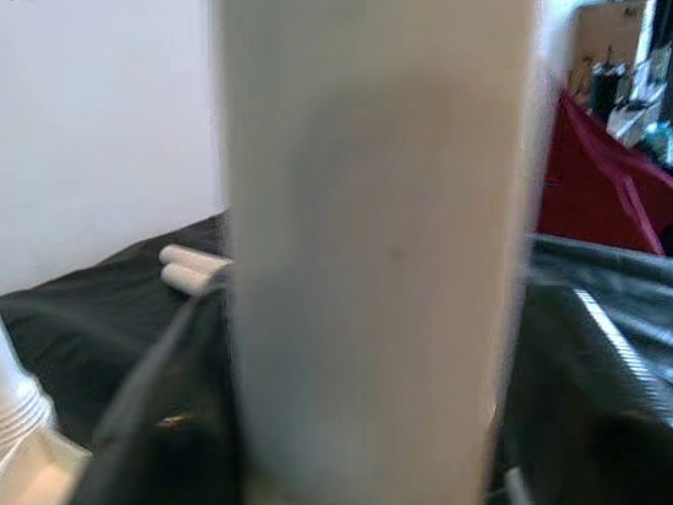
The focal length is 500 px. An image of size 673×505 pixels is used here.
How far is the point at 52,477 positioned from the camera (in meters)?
0.31

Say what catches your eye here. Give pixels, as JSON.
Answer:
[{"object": "cardboard box", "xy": [608, 28]}]

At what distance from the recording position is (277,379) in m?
0.06

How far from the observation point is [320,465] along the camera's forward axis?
2.45 inches

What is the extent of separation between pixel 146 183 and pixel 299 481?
664mm

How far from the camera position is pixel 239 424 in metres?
0.07

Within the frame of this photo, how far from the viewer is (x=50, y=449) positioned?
0.32m

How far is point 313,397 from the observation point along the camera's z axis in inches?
2.34

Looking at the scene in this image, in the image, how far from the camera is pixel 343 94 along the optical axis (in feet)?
0.20

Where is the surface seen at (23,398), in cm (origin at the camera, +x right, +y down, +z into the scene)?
(-19.9, 9.3, 31.2)

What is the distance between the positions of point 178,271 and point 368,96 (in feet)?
1.90

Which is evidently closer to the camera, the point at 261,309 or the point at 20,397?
the point at 261,309

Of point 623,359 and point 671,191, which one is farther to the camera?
point 671,191

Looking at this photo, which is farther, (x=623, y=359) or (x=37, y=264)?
(x=37, y=264)

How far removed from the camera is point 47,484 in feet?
1.02

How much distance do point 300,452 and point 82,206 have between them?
0.61 meters

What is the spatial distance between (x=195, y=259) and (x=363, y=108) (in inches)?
22.86

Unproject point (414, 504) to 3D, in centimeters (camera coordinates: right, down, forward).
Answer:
(1.0, 3.3, 6.4)
